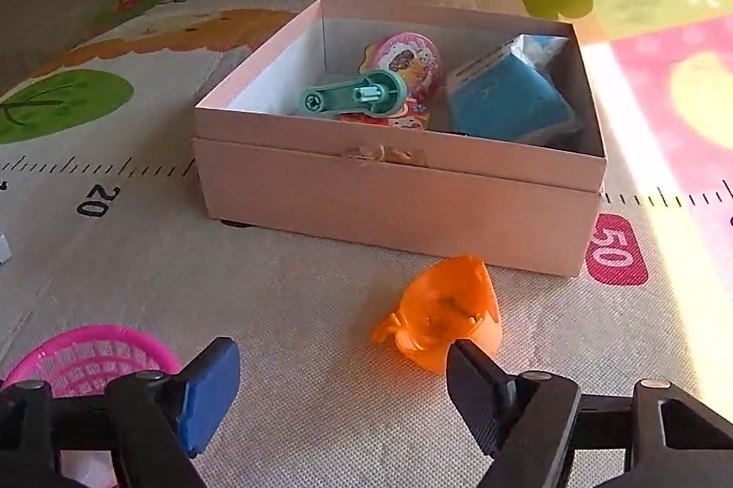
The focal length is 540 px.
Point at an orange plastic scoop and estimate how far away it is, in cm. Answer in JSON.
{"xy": [443, 304], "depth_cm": 21.6}
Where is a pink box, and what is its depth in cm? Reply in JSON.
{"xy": [393, 195], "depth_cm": 25.1}
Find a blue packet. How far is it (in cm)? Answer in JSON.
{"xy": [513, 90], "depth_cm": 29.8}
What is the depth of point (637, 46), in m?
0.413
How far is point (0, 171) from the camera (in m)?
0.358
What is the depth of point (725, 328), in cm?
21.4
